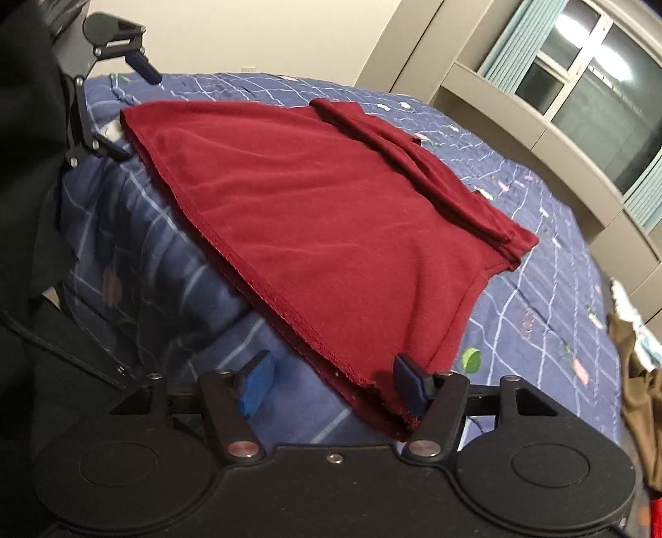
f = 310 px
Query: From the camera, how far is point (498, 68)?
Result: 1.595 m
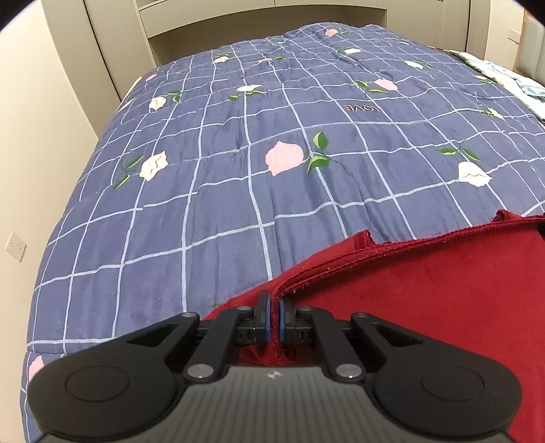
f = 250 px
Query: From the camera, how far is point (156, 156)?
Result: 0.299 m
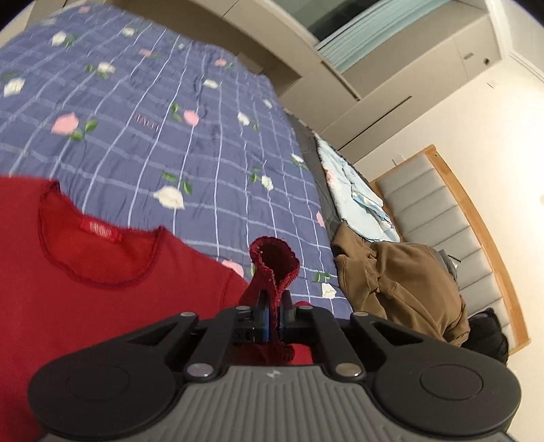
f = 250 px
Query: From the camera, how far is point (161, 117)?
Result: 0.429 m
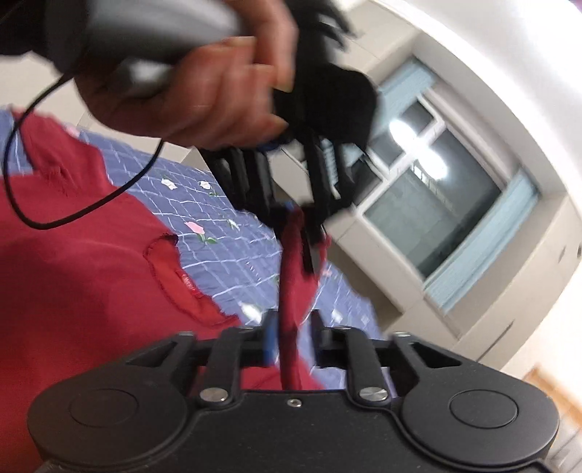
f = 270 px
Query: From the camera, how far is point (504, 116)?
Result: 1.592 m
